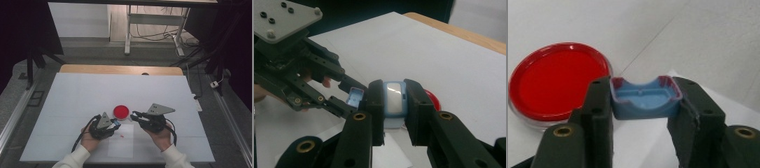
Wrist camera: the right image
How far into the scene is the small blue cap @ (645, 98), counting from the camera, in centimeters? 8.0
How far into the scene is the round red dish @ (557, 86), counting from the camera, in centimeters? 17.4
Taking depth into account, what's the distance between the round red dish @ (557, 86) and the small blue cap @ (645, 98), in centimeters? 11.1
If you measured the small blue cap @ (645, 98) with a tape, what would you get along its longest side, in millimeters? 23
